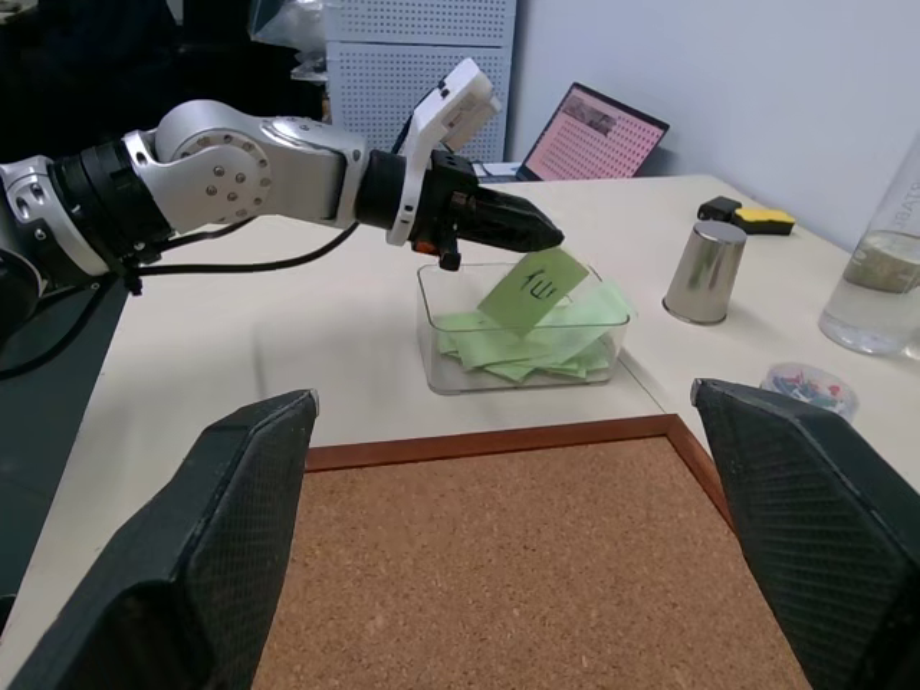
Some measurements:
Physically, the green note seen at [544, 276] is about 7.2 cm in length.
The green note seen at [544, 276] has a depth from the camera of 40.5 cm.
